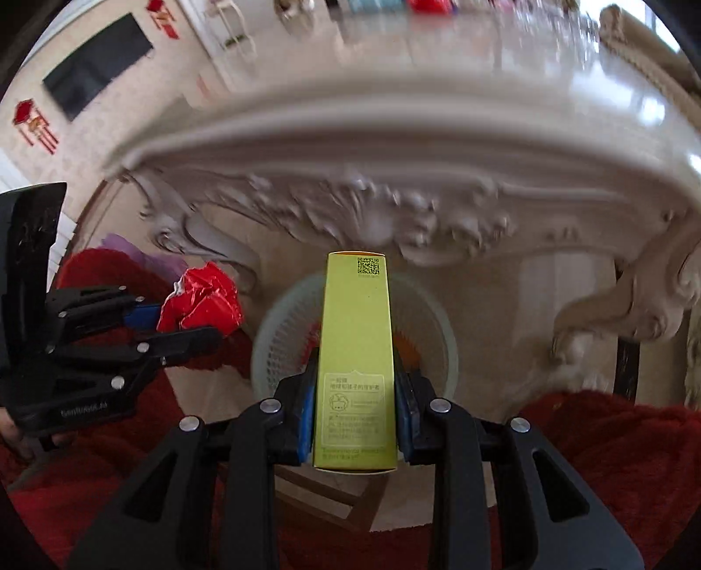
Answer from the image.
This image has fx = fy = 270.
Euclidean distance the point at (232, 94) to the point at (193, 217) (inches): 11.9
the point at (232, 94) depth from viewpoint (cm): 12.1
